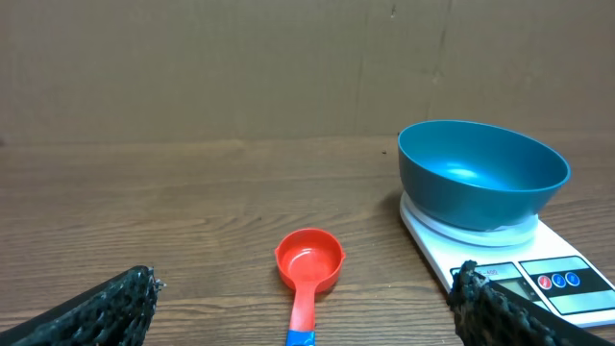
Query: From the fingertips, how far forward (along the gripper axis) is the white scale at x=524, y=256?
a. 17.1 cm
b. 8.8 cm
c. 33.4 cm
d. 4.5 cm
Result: a.
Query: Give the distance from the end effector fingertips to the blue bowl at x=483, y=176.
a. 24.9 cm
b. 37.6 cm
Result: b.
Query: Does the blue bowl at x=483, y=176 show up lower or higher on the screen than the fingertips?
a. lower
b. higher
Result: b.
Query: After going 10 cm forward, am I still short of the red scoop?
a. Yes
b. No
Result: a.
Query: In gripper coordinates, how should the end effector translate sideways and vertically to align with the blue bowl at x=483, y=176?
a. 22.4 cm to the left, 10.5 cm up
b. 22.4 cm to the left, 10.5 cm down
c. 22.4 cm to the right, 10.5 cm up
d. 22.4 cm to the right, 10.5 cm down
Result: d.
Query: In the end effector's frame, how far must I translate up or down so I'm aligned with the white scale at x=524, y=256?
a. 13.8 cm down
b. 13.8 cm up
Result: a.
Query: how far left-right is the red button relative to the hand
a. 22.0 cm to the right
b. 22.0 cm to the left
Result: a.
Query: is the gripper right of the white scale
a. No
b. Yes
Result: a.
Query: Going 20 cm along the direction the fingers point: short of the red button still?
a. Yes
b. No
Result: b.
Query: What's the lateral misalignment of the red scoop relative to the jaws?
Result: 0.3 cm to the right
